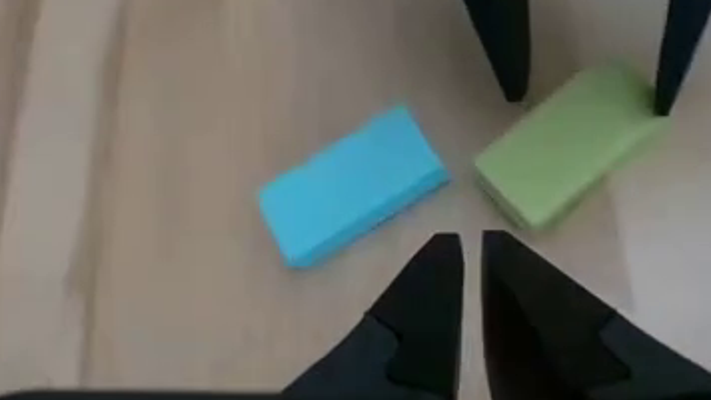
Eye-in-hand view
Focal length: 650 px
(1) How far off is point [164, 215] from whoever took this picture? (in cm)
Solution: 25.2 cm.
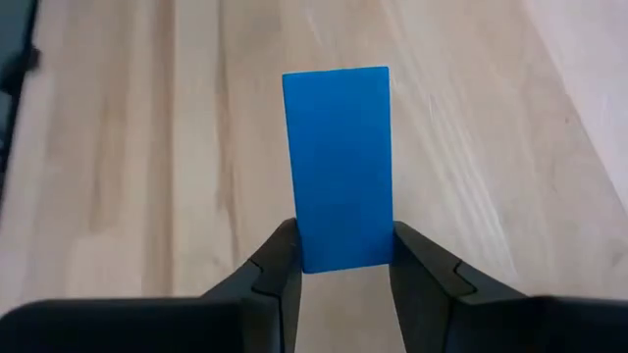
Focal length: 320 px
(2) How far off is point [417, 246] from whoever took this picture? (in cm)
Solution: 8.3 cm.
